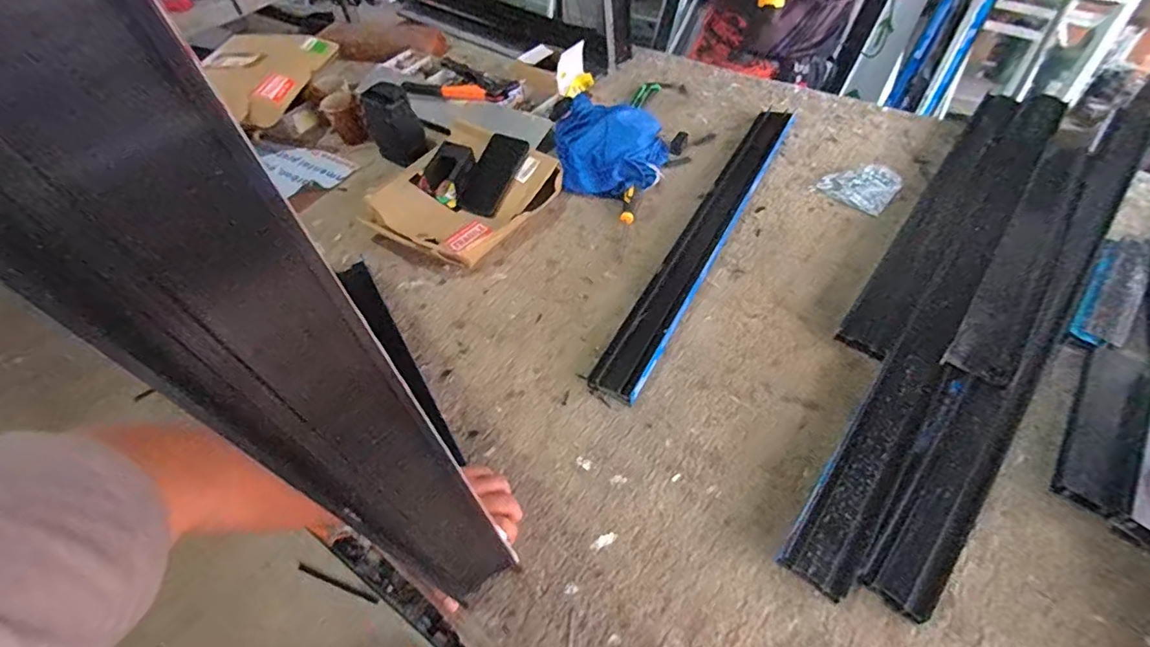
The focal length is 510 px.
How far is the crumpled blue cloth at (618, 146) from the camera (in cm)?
98.0
